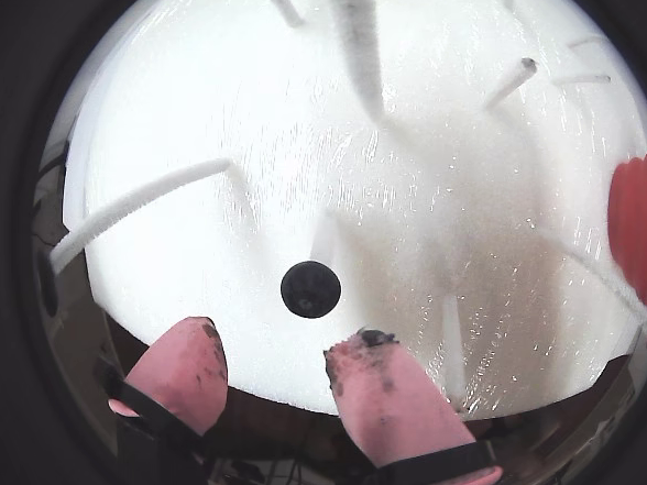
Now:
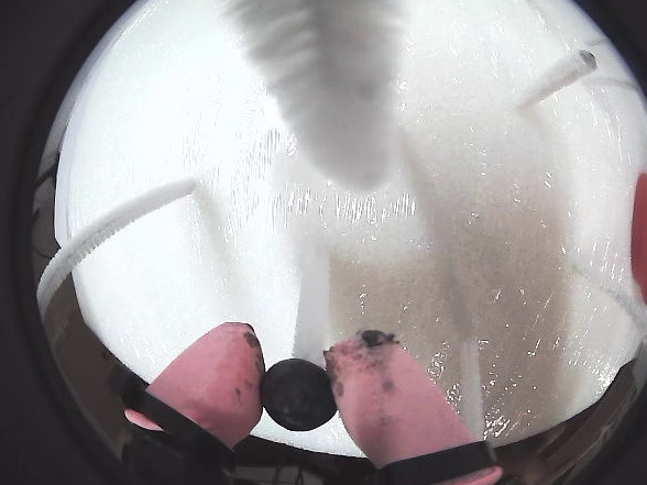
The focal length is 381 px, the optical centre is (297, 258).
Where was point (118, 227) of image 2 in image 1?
[139, 207]
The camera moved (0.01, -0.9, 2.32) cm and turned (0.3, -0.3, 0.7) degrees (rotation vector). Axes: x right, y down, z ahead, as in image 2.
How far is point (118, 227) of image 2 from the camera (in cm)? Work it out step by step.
In image 1: (139, 207)
Lens distortion: small
With the camera's turn undone = (139, 207) rotated by (-0.3, 0.3, -0.7) degrees = (141, 211)
Shift in x = 141 - 118 = 23 px
Pixels from centre = 141 - 297 = -156 px
Depth = (focal length * move right - pixels from centre * move ahead) / shift = (381 * 0.01 - (-156) * 2.32) / 23 = (3.81 - (-361.92)) / 23 = 365.73 / 23 = 15.9 cm
